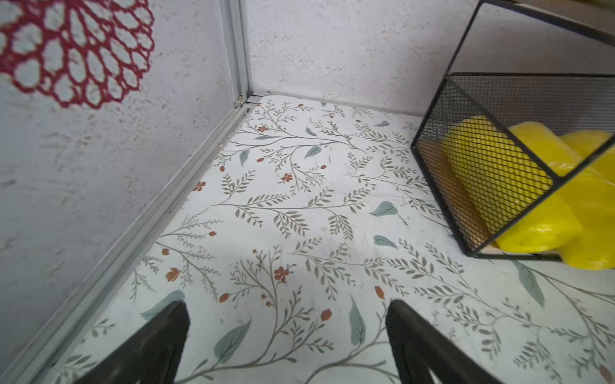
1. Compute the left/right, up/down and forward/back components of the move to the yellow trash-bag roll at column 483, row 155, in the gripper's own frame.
17.3 centimetres right / 2.7 centimetres up / 12.4 centimetres forward
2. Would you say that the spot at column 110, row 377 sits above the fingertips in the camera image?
nope
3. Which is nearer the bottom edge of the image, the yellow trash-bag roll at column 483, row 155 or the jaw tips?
the jaw tips
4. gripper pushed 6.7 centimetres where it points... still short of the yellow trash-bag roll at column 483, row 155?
yep
